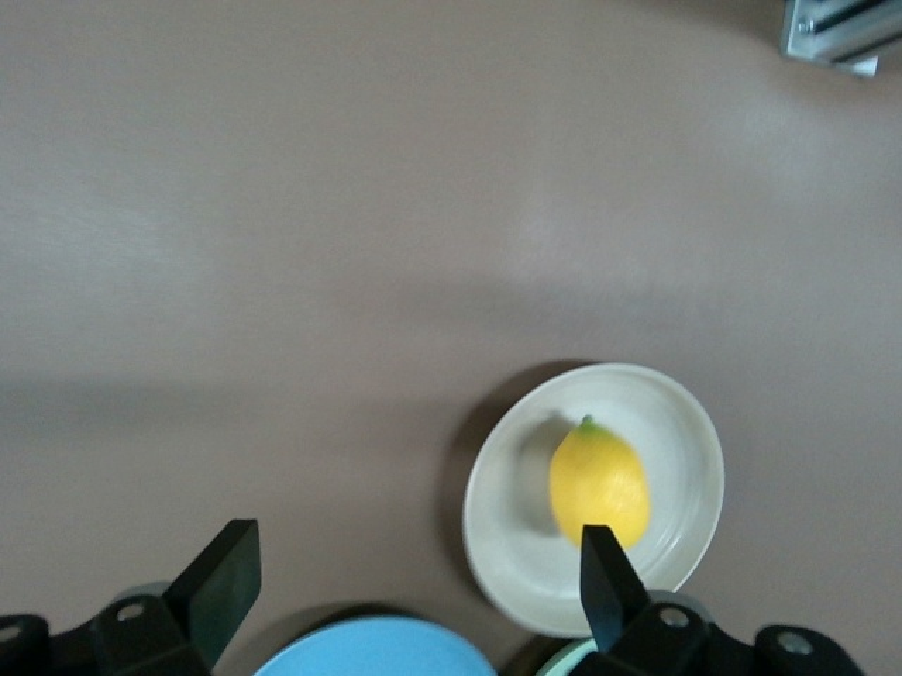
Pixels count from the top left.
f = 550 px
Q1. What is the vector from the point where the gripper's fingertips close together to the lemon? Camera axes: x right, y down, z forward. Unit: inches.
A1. (3.9, 0.8, 6.8)

